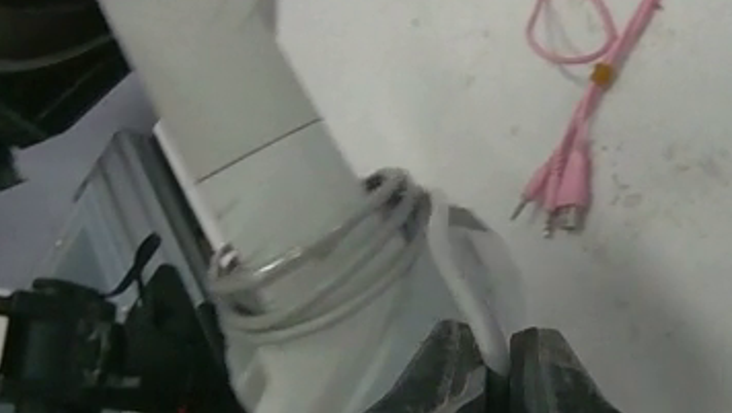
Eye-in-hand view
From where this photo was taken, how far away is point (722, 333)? 0.396 metres
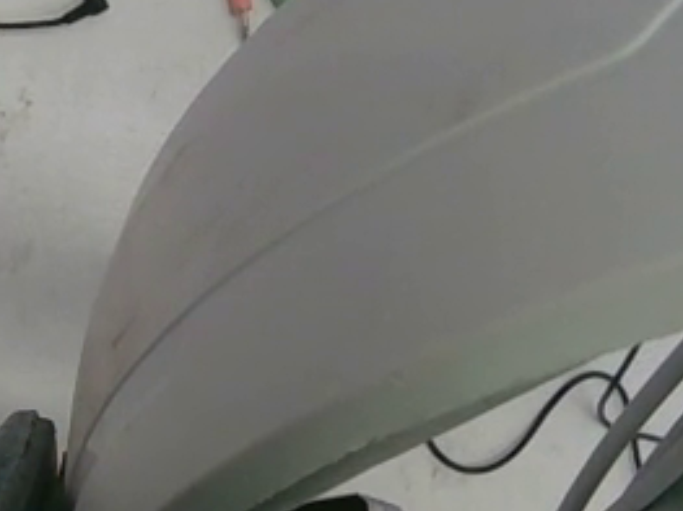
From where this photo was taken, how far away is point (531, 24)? 0.087 metres
